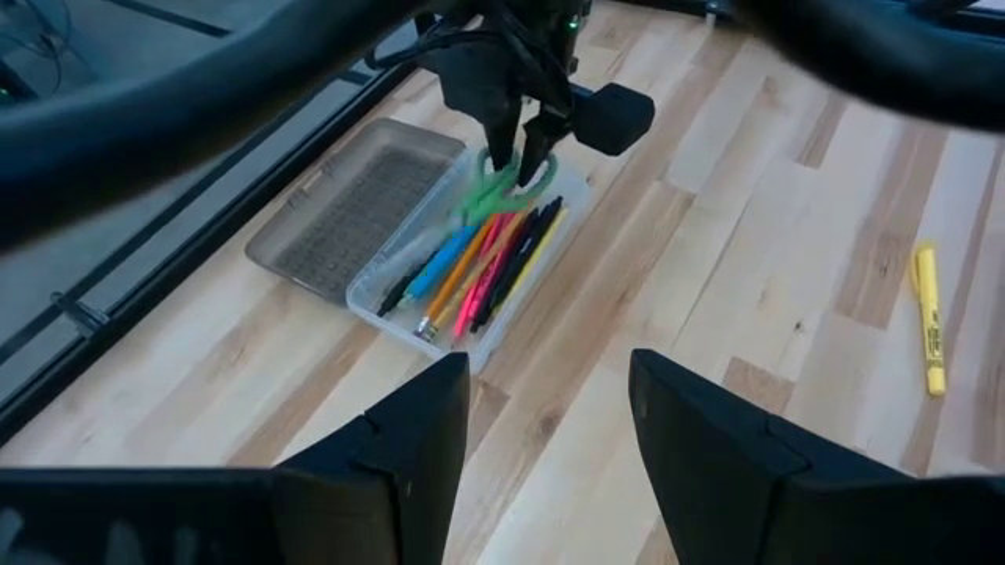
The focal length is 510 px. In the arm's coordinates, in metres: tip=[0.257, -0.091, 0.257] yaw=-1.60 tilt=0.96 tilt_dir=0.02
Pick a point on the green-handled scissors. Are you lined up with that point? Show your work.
Green-handled scissors: pixel (490, 198)
Spot straight below the gripper: (558, 553)
Offset right in the picture ≈ -0.039 m
Offset up in the picture ≈ 0.253 m
Picture right, in the arm's axes = (cos(yaw), sin(yaw)) = (cos(-1.60), sin(-1.60)) = (-0.029, -1.000)
Picture up, in the arm's axes = (-sin(yaw), cos(yaw)) = (1.000, -0.029)
Move = offset right × picture right + offset up × picture up = -0.039 × (-0.029, -1.000) + 0.253 × (1.000, -0.029) = (0.254, 0.032) m
New position = tip + move = (0.257, -0.091) + (0.254, 0.032) = (0.511, -0.059) m
Length of the move = √(0.254² + 0.032²) = 0.256 m
Lined up (within 0.02 m)? 0.256 ≥ 0.02, so no
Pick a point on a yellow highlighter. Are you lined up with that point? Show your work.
Yellow highlighter: pixel (922, 273)
Spot straight below the gripper: (558, 553)
Offset right in the picture ≈ 0.302 m
Offset up in the picture ≈ 0.189 m
Picture right, in the arm's axes = (cos(yaw), sin(yaw)) = (cos(-1.60), sin(-1.60)) = (-0.029, -1.000)
Picture up, in the arm's axes = (-sin(yaw), cos(yaw)) = (1.000, -0.029)
Move = offset right × picture right + offset up × picture up = 0.302 × (-0.029, -1.000) + 0.189 × (1.000, -0.029) = (0.180, -0.307) m
New position = tip + move = (0.257, -0.091) + (0.180, -0.307) = (0.437, -0.398) m
Length of the move = √(0.180² + (-0.307)²) = 0.356 m
Lined up (within 0.02 m)? 0.356 ≥ 0.02, so no
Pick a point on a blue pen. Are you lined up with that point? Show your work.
Blue pen: pixel (448, 253)
Spot straight below the gripper: (558, 553)
Offset right in the picture ≈ -0.084 m
Offset up in the picture ≈ 0.244 m
Picture right, in the arm's axes = (cos(yaw), sin(yaw)) = (cos(-1.60), sin(-1.60)) = (-0.029, -1.000)
Picture up, in the arm's axes = (-sin(yaw), cos(yaw)) = (1.000, -0.029)
Move = offset right × picture right + offset up × picture up = -0.084 × (-0.029, -1.000) + 0.244 × (1.000, -0.029) = (0.246, 0.077) m
New position = tip + move = (0.257, -0.091) + (0.246, 0.077) = (0.503, -0.014) m
Length of the move = √(0.246² + 0.077²) = 0.258 m
Lined up (within 0.02 m)? 0.258 ≥ 0.02, so no
